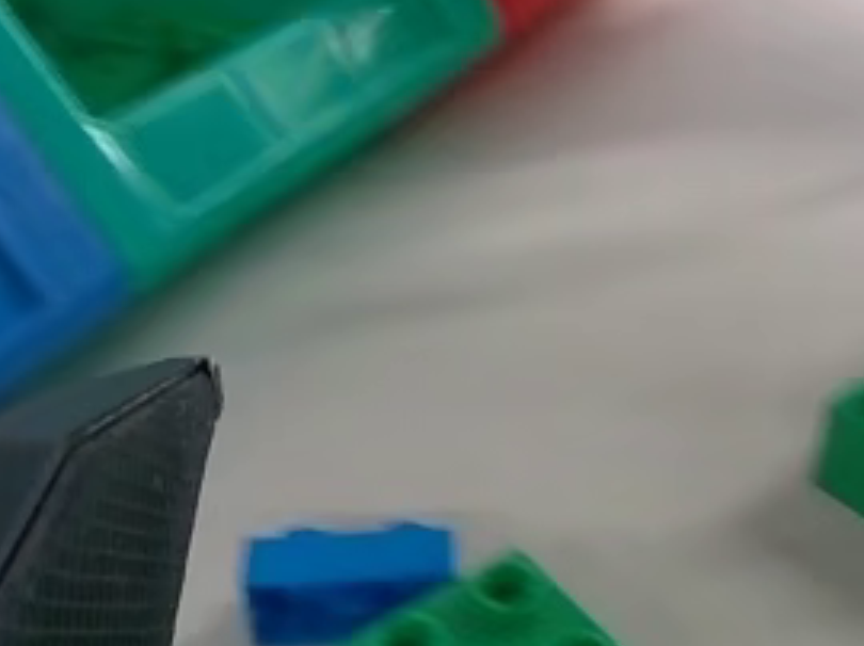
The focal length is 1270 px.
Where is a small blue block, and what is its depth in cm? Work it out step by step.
Position in the image: (318, 583)
Endpoints: (244, 591), (448, 579)
Apparent size = √((448 − 244)² + (591 − 579)²) = 204 px
True size ≈ 3.0 cm
Distance from the camera = focal length × true size / apparent size = 1270 × 3.0 / 204 = 18.7 cm
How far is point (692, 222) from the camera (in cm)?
28.2
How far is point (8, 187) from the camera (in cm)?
20.6
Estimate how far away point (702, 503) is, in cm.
21.7
